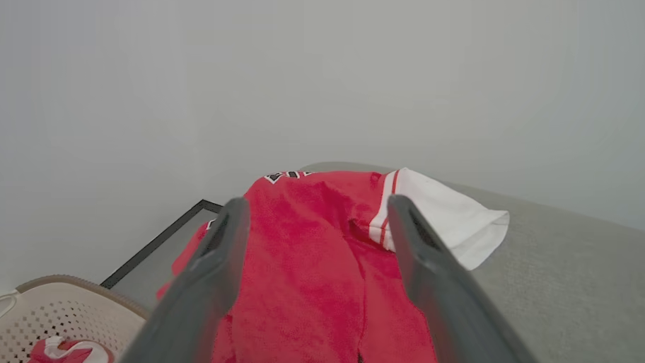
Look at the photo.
[request] Can you see whether the garment seen at (308, 284) or pixel (177, 322) is farther from the camera?
[reply] the garment seen at (308, 284)
[request] Can you see whether pixel (148, 208) or pixel (174, 318) is farther from the camera?
[reply] pixel (148, 208)
[request] Can you see whether pixel (344, 44) or pixel (368, 240) is farther from the camera?
[reply] pixel (344, 44)
[request] Can you see whether pixel (425, 362) or pixel (434, 254) is farther from the camera?
[reply] pixel (425, 362)
[request] Using depth, how far is the garment seen at (308, 284) from pixel (434, 254)?
[reply] approx. 18.5 cm
